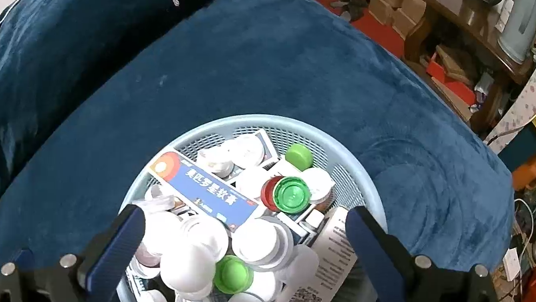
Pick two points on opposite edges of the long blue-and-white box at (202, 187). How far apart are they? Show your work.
True span ≈ 3.3 cm
Opposite edges: (191, 205), (212, 174)
Span in pixels = √((212 − 191)² + (205 − 174)²) = 37 px
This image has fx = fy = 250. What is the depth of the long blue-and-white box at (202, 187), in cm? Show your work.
Depth = focal length × true span / span in pixels = 250 × 3.3 / 37 = 22.3 cm
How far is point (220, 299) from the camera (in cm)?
15.7
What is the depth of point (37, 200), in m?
0.37
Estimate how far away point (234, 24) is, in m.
0.50
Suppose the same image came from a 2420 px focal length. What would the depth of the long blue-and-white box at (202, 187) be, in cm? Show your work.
Depth = focal length × true span / span in pixels = 2420 × 3.3 / 37 = 215.8 cm
